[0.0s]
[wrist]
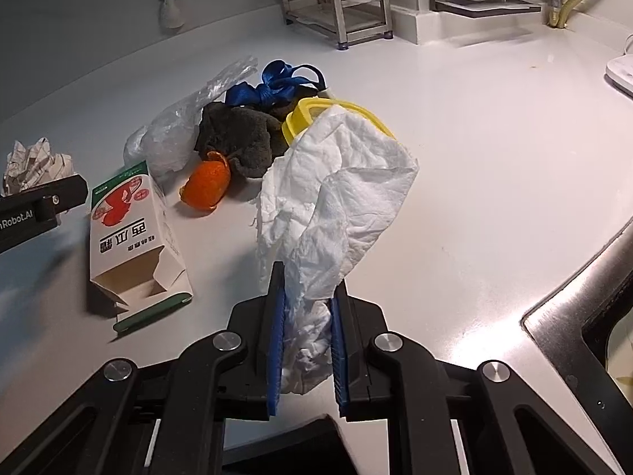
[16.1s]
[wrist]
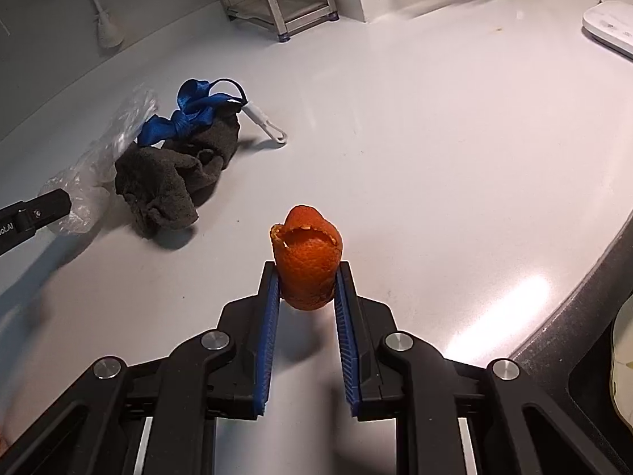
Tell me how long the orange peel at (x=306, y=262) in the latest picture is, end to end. 3.5 cm
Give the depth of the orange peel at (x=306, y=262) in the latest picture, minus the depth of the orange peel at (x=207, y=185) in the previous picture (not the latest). -11.5 cm
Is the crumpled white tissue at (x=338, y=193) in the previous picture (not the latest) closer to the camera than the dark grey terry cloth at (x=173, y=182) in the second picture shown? yep
